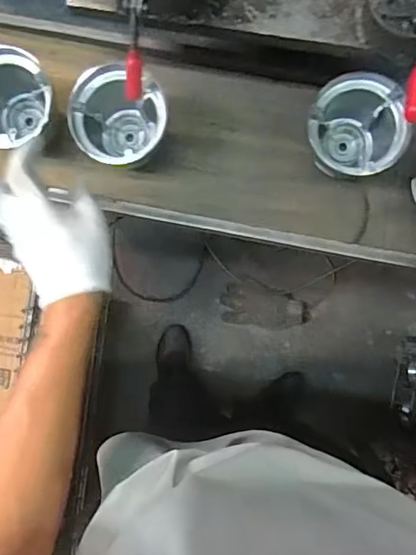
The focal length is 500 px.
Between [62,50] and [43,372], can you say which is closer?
[43,372]

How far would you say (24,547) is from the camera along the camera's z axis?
1.123 ft

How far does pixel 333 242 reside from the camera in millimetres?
561

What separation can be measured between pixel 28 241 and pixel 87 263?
5.6 centimetres

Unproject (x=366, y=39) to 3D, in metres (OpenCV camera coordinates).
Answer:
(0.131, -0.195, 0.445)

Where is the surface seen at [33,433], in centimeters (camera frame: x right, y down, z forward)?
(-13.4, 12.1, 37.4)

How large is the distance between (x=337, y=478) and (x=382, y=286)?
3.292ft

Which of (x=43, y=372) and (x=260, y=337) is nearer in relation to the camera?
(x=43, y=372)

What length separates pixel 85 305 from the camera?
425 millimetres

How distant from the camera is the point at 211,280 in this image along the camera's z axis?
4.396ft

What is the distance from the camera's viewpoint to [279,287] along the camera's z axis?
1.317 m

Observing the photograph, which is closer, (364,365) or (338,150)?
(338,150)

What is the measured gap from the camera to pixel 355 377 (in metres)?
1.334

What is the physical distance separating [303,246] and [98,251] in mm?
234

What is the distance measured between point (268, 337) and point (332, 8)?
0.970 meters

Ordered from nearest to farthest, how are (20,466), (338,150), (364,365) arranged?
(20,466) → (338,150) → (364,365)

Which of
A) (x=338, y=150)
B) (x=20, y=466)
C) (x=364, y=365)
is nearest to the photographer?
(x=20, y=466)

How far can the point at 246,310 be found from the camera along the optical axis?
1.338 meters

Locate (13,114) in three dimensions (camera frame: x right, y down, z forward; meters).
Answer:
(-0.210, -0.173, 0.556)

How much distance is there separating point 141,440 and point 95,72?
14.27 inches

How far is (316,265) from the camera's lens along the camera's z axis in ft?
4.329

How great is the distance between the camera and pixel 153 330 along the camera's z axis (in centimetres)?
134.0

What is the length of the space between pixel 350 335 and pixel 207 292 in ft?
1.295
